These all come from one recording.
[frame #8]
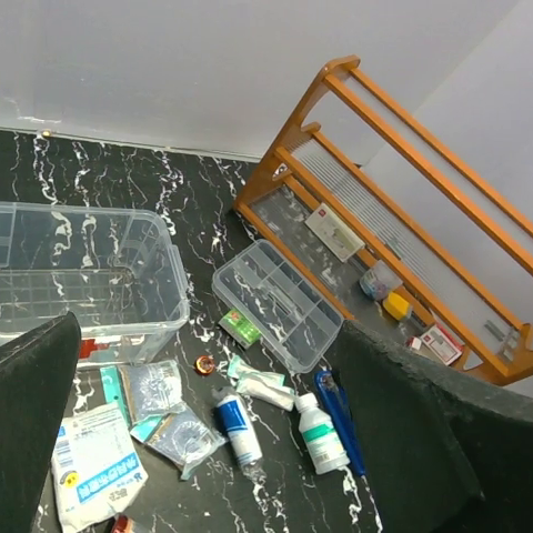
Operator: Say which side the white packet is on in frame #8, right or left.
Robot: left
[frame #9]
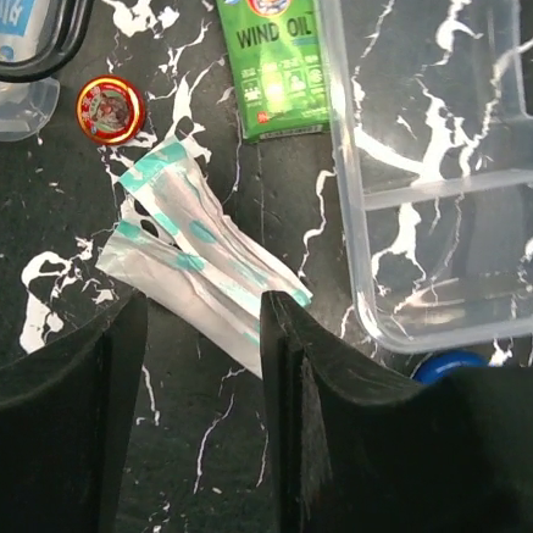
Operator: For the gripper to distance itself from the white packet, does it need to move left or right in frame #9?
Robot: right
